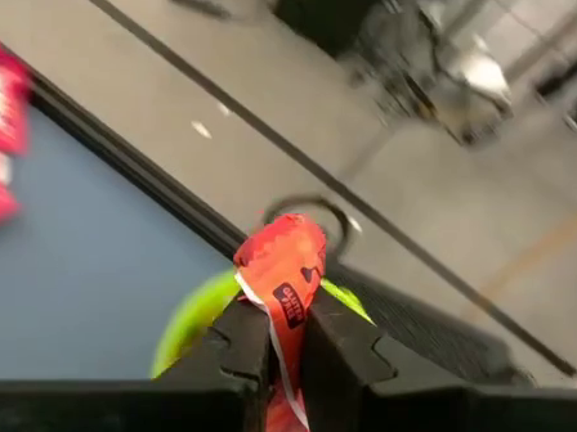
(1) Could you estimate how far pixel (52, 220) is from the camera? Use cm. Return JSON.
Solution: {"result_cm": 30.4}
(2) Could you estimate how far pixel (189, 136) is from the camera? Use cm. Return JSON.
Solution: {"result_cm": 153.2}
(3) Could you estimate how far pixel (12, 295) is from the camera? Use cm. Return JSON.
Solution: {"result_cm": 26.6}
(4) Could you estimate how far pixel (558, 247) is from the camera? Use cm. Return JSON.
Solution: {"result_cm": 241.6}
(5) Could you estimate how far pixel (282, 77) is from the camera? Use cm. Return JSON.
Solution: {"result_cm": 199.4}
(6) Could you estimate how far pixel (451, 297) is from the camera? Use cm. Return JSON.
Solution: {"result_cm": 178.6}
